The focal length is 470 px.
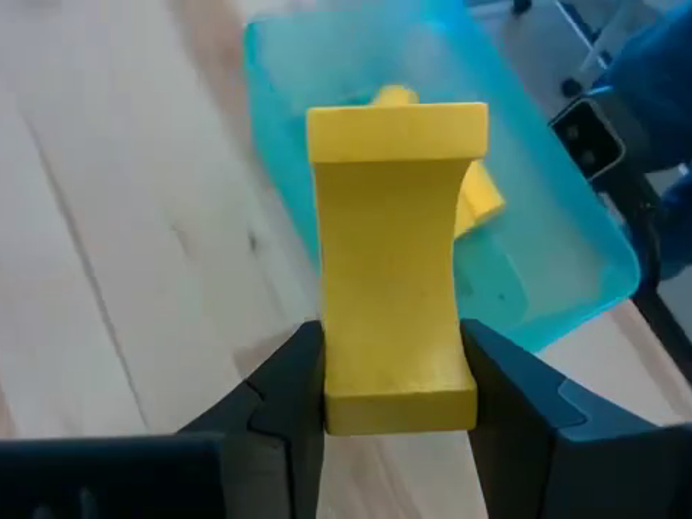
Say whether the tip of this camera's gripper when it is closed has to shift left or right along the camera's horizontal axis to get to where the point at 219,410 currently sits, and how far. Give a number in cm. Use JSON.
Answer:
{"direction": "left", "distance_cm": 2.7}

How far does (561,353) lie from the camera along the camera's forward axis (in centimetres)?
26.1

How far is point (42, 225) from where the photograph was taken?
216 millimetres

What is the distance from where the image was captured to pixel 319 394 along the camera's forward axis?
8.8 cm

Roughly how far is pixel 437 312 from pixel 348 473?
144 millimetres

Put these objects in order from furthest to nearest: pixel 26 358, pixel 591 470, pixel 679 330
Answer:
1. pixel 679 330
2. pixel 26 358
3. pixel 591 470

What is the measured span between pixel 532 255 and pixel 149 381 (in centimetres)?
21.1

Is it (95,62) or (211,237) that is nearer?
(211,237)

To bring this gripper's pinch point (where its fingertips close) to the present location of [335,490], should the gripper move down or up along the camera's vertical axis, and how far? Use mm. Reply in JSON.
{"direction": "down", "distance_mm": 83}

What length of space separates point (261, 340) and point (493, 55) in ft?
0.622

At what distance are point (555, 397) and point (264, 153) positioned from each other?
213 millimetres

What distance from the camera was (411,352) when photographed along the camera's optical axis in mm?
91

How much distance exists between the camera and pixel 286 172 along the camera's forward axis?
235 millimetres

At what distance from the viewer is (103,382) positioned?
0.650 feet

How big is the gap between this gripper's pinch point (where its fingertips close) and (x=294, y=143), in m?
0.132

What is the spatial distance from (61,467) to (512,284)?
10.28 inches

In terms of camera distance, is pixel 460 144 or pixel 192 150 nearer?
pixel 460 144

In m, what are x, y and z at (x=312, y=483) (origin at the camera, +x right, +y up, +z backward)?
(-0.006, -0.042, -0.087)

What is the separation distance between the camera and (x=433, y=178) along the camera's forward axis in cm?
8.7

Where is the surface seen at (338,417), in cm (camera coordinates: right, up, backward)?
(-0.2, -3.0, -8.8)

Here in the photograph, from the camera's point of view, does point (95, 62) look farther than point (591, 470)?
Yes

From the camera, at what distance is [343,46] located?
261 millimetres

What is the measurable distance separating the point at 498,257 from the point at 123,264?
0.664 feet

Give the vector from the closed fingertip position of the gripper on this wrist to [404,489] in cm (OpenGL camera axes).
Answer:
(1.7, -8.6, -10.4)

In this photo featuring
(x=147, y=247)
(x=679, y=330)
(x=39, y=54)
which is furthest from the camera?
(x=679, y=330)

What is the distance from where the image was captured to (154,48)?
0.881ft

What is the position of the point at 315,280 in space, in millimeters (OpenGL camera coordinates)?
(-16, -11, -240)
